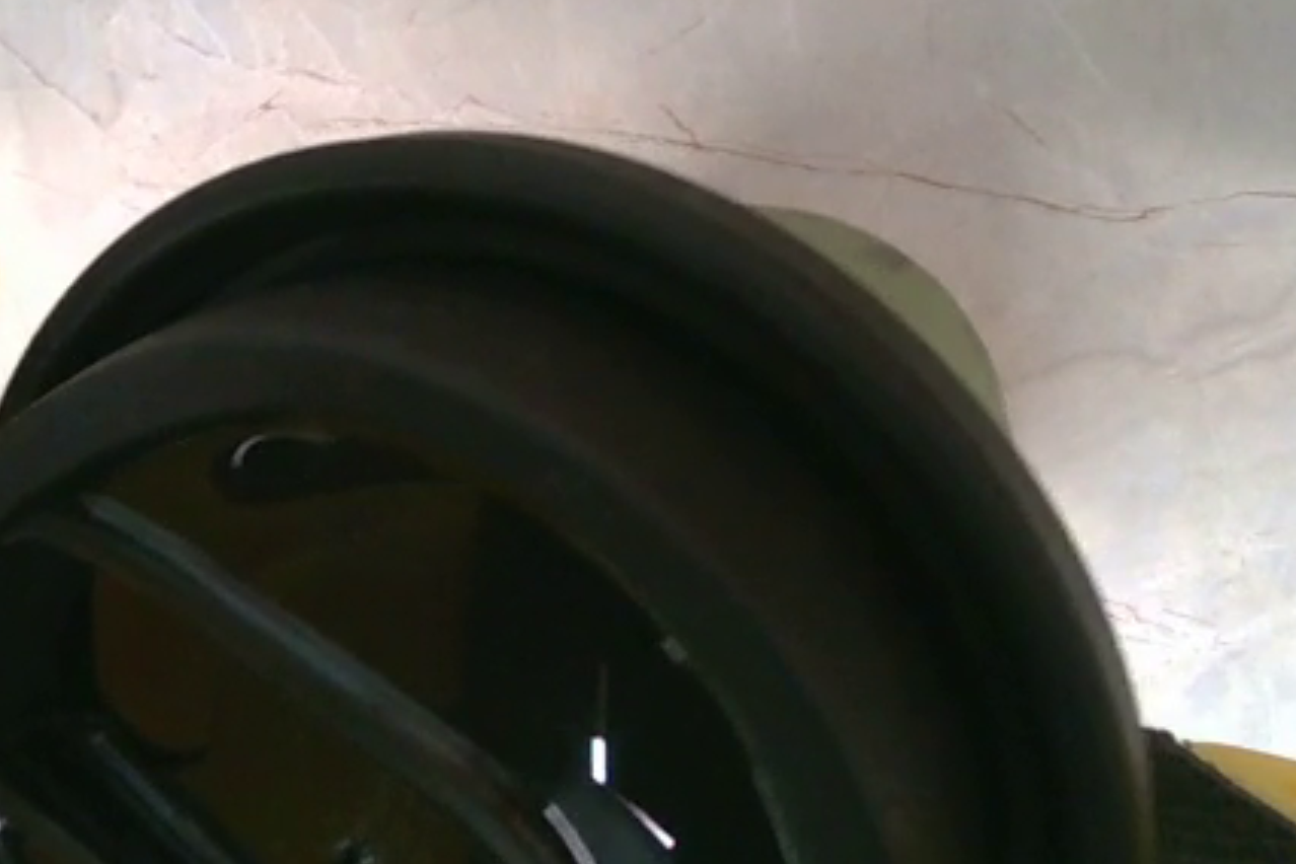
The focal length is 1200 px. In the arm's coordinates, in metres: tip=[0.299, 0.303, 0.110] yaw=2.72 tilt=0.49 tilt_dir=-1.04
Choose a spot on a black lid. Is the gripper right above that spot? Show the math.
Black lid: at (460, 695)
Going straight down, the gripper lands at: (522, 813)
Error right in the image ≈ 0.003 m
Error up in the image ≈ 0.018 m
Image right, in the arm's axes = (cos(yaw), sin(yaw)) = (cos(2.72), sin(2.72)) = (-0.912, 0.409)
Image up, in the arm's axes = (-sin(yaw), cos(yaw)) = (-0.409, -0.912)
Move = error right · image right + error up · image up = 0.003 · (-0.912, 0.409) + 0.018 · (-0.409, -0.912) = (-0.010, -0.015) m
Target = tip + move = (0.299, 0.303) + (-0.010, -0.015) = (0.289, 0.288) m
Length of the move = √((-0.010)² + (-0.015)²) = 0.018 m
Lined up (within 0.02 m)? 0.018 < 0.02, so yes
